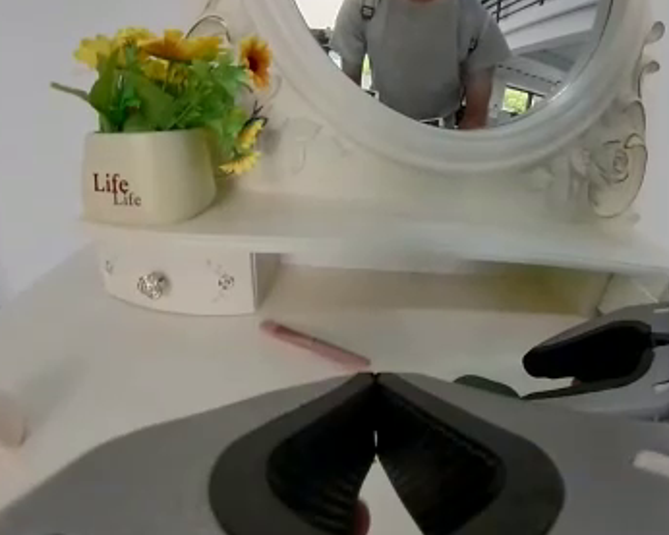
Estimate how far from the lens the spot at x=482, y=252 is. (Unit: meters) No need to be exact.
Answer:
0.24 metres
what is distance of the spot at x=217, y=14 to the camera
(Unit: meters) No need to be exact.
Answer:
0.23 metres
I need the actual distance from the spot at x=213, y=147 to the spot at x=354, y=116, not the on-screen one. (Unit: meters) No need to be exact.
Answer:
0.15 metres
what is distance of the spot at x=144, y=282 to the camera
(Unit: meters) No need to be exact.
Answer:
0.25 metres
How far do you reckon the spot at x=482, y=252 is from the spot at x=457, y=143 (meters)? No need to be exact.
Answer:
0.13 metres
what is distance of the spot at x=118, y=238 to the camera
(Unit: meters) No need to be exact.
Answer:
0.22 metres
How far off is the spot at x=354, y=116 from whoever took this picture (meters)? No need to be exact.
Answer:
0.28 metres
